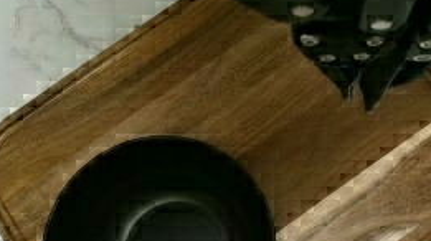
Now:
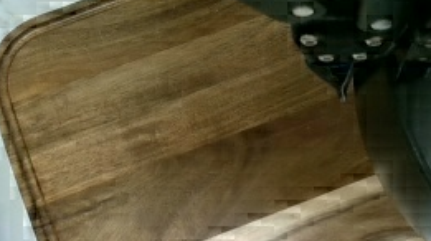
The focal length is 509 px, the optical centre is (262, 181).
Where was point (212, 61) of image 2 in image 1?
[174, 116]
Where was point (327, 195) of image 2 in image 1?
[310, 211]
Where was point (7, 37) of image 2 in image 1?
out of view
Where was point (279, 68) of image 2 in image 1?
[237, 105]
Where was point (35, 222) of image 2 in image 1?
out of view
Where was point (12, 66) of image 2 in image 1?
out of view
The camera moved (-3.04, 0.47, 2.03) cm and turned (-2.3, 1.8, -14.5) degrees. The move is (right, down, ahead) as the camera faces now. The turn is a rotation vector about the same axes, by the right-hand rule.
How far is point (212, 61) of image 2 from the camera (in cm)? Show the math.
Match in image 1: (174, 116)
Lens distortion: small
Without the rotation = (174, 116) rotated by (2.3, -1.8, 14.5) degrees = (179, 73)
Parallax in x = 179 − 212 = -33 px
Pixels from centre = 179 − 262 = -83 px
Depth = (focal length × move right − pixels from centre × move ahead) ÷ parallax = (509 × (-3.04) − (-83) × 2.03) ÷ (-33) = (-1547.36 − (-168.49)) ÷ (-33) = -1378.87 ÷ (-33) = 41.8 cm
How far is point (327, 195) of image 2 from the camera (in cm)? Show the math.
Match in image 1: (310, 211)
Lens distortion: small
Without the rotation = (310, 211) rotated by (2.3, -1.8, 14.5) degrees = (288, 200)
Parallax in x = 288 − 327 = -39 px
Pixels from centre = 288 − 262 = 26 px
Depth = (focal length × move right − pixels from centre × move ahead) ÷ parallax = (509 × (-3.04) − 26 × 2.03) ÷ (-39) = (-1547.36 − 52.78) ÷ (-39) = -1600.14 ÷ (-39) = 41.0 cm
